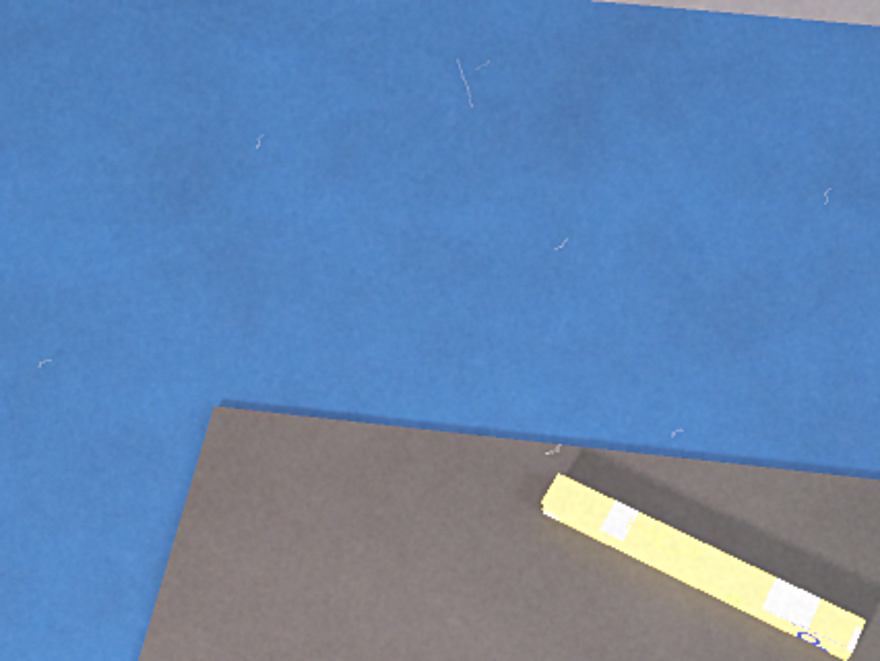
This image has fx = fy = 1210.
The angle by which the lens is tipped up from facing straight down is 34 deg.
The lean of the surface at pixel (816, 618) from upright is 89 deg.
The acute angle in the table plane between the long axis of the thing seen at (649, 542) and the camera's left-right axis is 30 deg.
